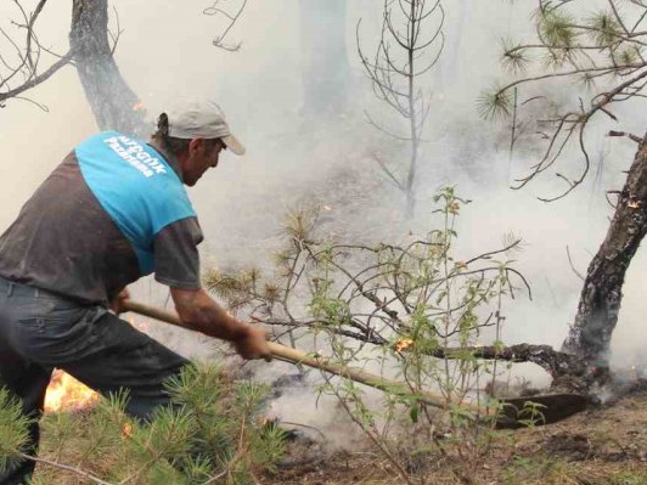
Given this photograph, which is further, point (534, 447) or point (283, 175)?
point (283, 175)

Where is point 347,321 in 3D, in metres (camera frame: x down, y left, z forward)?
(0.30, -0.09, 3.53)

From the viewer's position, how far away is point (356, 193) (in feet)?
30.7

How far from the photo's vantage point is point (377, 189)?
9361mm

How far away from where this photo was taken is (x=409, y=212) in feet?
24.9

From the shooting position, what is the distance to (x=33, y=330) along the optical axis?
358 centimetres

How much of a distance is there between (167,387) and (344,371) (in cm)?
67

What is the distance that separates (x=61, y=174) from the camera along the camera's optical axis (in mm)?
3729

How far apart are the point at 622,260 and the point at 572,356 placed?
1.83 feet

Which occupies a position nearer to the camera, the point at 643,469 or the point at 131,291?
the point at 643,469

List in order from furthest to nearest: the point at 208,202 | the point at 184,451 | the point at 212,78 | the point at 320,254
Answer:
the point at 212,78 → the point at 208,202 → the point at 320,254 → the point at 184,451

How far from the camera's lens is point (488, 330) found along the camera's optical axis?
623cm

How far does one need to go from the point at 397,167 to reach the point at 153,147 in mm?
6202

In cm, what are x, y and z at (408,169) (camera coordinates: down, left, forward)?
(-73, -84, 958)

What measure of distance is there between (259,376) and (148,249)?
2158mm

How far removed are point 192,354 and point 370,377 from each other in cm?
263

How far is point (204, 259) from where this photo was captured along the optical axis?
309 inches

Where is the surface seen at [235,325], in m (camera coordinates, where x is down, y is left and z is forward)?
(0.34, 0.36, 3.79)

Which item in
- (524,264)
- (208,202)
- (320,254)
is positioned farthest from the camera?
(208,202)

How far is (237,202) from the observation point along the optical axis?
9.15 m

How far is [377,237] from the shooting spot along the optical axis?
8.27m

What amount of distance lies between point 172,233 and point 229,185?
5.97 m

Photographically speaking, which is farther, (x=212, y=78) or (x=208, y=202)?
(x=212, y=78)
